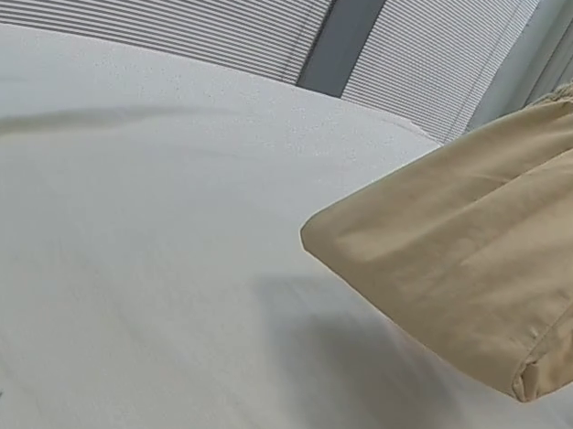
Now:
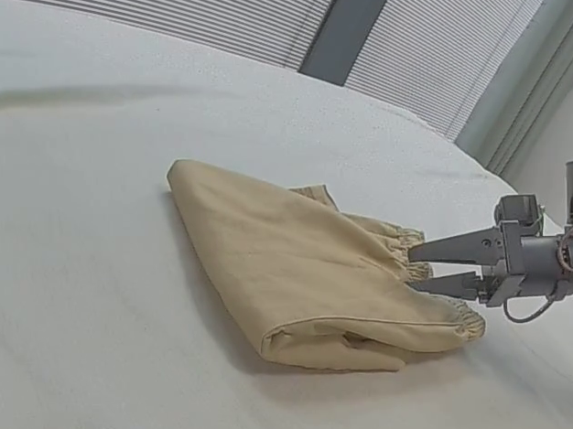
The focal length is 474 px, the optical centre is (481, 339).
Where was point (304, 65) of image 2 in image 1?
[300, 78]
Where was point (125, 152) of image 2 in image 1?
[125, 174]
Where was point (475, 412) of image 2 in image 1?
[480, 423]
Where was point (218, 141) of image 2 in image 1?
[217, 159]
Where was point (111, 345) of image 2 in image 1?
[116, 371]
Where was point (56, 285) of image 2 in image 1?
[60, 313]
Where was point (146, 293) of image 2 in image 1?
[150, 317]
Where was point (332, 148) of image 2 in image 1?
[331, 161]
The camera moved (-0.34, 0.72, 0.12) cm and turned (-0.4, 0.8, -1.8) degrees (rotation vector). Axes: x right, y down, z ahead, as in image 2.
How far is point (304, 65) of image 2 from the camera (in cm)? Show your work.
In image 1: (300, 78)
Lens distortion: too large to triangulate
Estimated depth ≈ 135.1 cm
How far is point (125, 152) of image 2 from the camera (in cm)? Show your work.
In image 1: (125, 174)
Lens distortion: too large to triangulate
Estimated depth ≈ 38.8 cm
